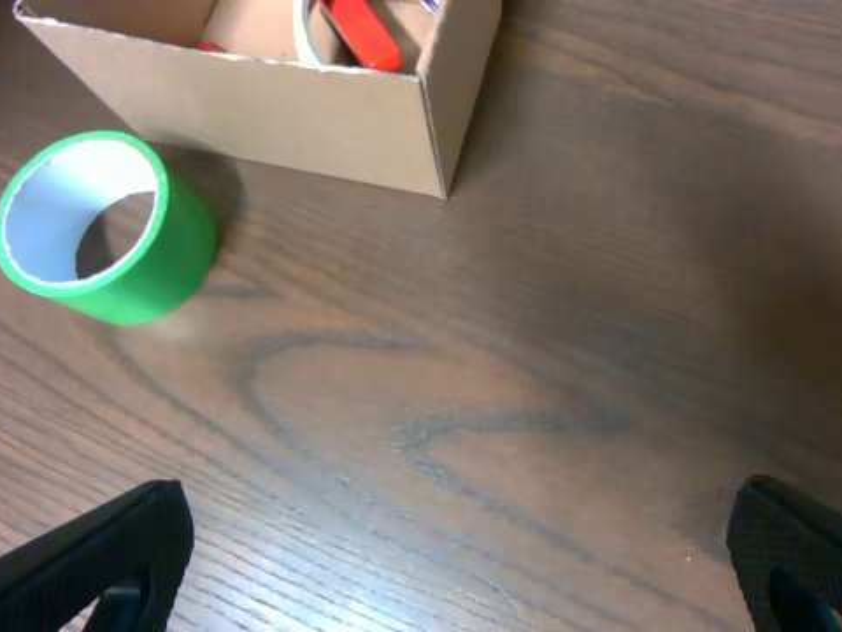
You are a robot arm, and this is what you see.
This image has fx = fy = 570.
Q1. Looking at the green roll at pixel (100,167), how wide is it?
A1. about 100 millimeters

